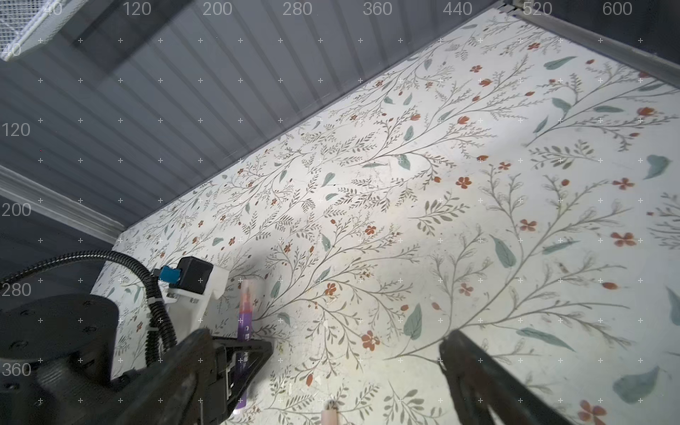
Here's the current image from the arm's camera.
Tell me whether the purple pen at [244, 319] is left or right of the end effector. Left!
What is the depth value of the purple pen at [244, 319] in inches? It's about 11.2 inches away.
